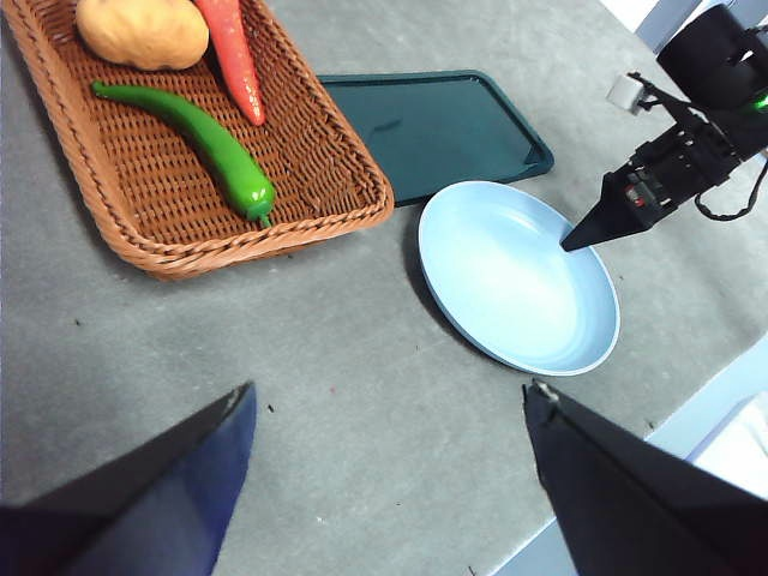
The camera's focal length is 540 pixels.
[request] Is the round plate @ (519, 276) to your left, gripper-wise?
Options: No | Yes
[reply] No
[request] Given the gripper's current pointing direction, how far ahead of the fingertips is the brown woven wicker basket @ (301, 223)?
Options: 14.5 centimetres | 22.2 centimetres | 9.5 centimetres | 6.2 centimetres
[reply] 22.2 centimetres
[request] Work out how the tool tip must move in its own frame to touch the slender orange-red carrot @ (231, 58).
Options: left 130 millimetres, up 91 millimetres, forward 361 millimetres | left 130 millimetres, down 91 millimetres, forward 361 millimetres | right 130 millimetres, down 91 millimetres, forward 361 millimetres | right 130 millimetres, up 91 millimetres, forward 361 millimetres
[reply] left 130 millimetres, up 91 millimetres, forward 361 millimetres
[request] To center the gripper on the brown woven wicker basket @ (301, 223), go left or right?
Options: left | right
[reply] left
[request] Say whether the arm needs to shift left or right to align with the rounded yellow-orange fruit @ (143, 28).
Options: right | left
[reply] left
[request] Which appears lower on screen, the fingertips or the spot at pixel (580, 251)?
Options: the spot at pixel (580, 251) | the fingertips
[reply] the fingertips
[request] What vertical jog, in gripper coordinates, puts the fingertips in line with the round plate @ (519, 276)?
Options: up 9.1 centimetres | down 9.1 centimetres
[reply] down 9.1 centimetres
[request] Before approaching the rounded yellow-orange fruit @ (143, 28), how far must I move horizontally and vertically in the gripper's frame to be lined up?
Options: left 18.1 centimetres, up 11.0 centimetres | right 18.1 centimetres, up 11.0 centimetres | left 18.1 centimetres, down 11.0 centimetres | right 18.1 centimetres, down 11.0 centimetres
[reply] left 18.1 centimetres, up 11.0 centimetres
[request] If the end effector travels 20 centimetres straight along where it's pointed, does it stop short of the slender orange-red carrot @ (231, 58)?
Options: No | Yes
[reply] Yes
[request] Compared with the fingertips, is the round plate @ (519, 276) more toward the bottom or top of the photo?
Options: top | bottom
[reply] top
